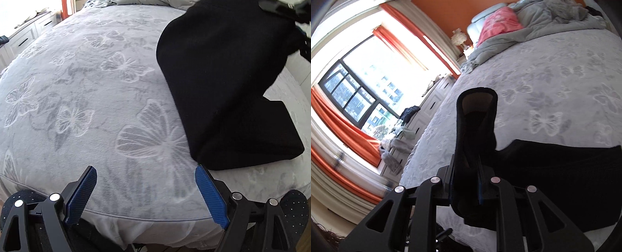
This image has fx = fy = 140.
**Question:** At what distance from the camera does point (126, 86) appear in millimetres?
**Answer:** 262

**Question:** Is point (111, 127) further back in the scene than point (71, 35)? Yes or no?
**Answer:** no

**Question:** Could you estimate how far point (66, 97) is from the camera in millimetres?
**Answer:** 226

**Question:** How far into the scene is point (159, 241), counting from the camera in millimetres?
**Answer:** 164

**Question:** For this image, determine the depth of point (32, 157). Use millimetres.
**Answer:** 156

